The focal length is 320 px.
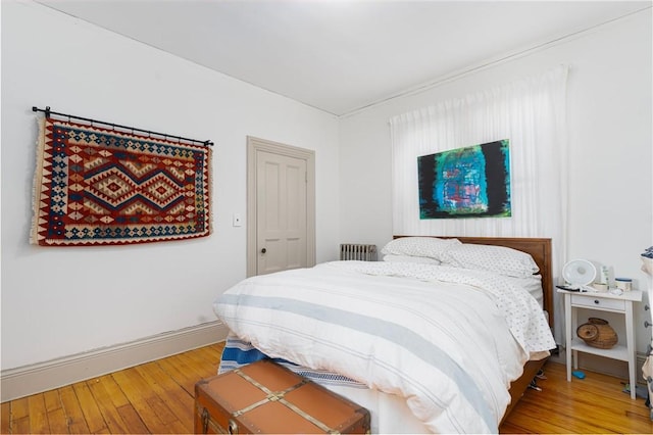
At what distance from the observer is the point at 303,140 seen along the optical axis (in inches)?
155

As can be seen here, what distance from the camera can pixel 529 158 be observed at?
8.93ft

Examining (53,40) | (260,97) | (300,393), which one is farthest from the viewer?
(260,97)

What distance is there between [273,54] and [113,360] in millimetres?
2836

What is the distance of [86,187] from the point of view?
7.50 feet

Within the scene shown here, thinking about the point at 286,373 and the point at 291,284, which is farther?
the point at 291,284

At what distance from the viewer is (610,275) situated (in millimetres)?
2354

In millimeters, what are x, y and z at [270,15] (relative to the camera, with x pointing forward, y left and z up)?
(2312, 406, 1473)

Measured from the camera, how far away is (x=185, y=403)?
1952mm

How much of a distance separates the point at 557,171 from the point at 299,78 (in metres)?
2.51

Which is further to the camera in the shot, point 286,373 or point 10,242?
point 10,242

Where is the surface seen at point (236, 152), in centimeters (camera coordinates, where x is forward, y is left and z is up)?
(327, 93, 67)

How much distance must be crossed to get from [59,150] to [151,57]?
1.10 meters

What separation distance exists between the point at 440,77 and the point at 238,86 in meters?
2.10

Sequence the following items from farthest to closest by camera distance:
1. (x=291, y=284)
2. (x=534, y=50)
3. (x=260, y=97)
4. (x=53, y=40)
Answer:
1. (x=260, y=97)
2. (x=534, y=50)
3. (x=53, y=40)
4. (x=291, y=284)

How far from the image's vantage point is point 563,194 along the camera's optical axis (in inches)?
99.7

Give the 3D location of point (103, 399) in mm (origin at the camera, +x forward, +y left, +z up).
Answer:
(2016, 1420, -1160)

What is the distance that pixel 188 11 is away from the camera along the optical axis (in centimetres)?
228

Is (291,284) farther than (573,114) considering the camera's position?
No

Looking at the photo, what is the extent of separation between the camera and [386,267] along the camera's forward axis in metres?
2.29

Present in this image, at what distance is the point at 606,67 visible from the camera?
2402 mm

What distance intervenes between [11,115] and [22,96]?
0.50 ft

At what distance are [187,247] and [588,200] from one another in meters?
3.36
